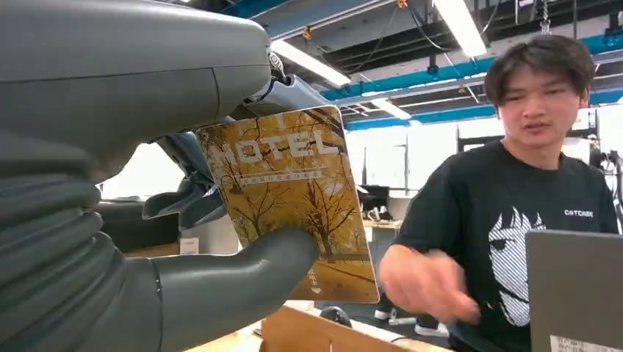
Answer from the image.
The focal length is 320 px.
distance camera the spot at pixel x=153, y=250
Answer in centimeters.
77.3 centimeters
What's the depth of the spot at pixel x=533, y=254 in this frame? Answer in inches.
10.0 inches
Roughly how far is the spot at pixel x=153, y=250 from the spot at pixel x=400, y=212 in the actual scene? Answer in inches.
79.5 inches
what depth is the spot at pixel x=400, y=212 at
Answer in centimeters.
250.0 centimeters
